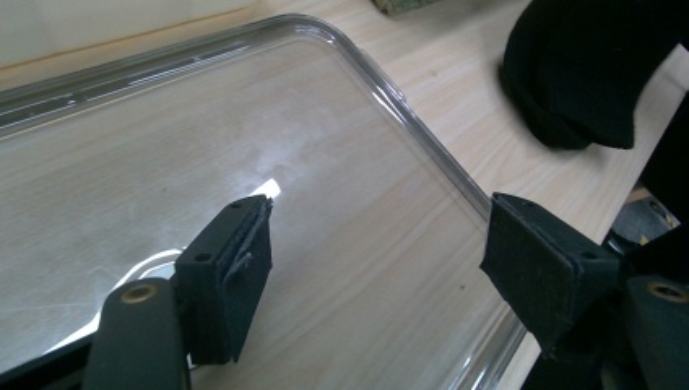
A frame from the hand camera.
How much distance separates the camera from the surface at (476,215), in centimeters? 19.2 centimeters
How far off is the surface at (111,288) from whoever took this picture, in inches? 4.7 inches
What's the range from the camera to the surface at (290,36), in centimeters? 19.4 centimeters
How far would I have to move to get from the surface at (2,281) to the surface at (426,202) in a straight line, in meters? 0.168 meters
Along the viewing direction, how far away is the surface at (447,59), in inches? 9.5 inches
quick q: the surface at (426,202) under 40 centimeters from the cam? Yep
